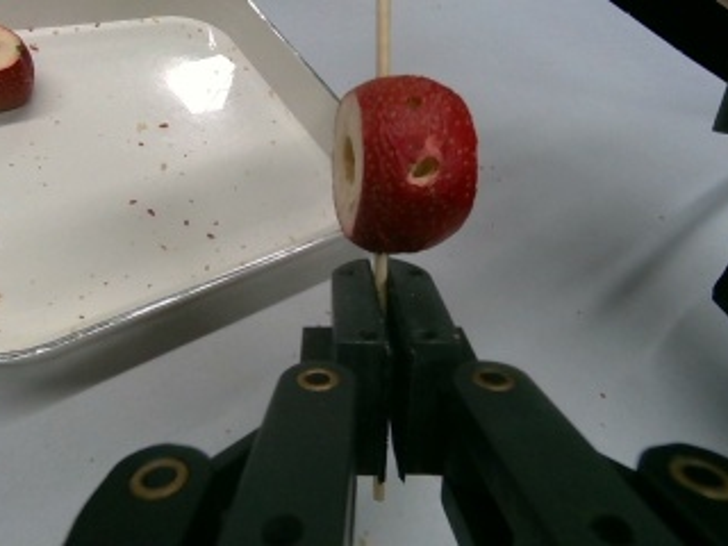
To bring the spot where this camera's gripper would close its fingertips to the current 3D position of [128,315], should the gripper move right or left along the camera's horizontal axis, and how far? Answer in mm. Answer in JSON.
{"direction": "left", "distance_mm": 58}

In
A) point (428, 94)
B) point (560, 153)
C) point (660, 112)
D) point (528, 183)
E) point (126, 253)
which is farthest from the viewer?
point (660, 112)

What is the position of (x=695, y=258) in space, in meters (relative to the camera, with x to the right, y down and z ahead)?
(0.152, -0.007, 0.239)

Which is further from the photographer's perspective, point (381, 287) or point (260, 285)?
point (260, 285)

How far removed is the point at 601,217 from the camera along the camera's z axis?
23.4 centimetres

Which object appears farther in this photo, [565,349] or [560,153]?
[560,153]

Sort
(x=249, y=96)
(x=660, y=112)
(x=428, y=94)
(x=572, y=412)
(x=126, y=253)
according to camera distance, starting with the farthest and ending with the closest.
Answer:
(x=660, y=112)
(x=249, y=96)
(x=572, y=412)
(x=126, y=253)
(x=428, y=94)

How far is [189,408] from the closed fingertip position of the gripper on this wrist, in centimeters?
5.6

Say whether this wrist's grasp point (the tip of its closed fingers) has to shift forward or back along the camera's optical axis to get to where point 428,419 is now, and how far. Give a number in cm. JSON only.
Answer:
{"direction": "back", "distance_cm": 3.8}

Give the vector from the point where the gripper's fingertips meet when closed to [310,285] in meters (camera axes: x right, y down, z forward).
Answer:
(-0.019, -0.002, 0.047)

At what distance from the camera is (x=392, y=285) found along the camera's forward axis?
92 mm

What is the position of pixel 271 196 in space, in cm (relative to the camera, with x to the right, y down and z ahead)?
(-3.3, -2.7, 17.2)

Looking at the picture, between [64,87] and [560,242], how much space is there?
203 millimetres

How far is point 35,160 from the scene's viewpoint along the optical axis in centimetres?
14.7

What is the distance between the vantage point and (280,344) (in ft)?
0.47

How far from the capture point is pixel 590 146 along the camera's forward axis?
0.878ft

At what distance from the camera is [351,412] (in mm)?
63

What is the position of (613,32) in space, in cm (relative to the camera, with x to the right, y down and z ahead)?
(18.2, -17.7, 37.5)

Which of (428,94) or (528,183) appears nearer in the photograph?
(428,94)

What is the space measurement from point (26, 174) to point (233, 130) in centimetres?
7.2

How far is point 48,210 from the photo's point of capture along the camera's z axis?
0.14m

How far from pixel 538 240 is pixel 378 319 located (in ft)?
0.48

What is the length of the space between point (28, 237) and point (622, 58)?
1.238ft

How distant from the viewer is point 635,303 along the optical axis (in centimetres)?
20.7

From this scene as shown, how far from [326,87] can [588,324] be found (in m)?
0.13

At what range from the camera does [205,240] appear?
0.499 ft

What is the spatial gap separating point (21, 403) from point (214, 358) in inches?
1.88
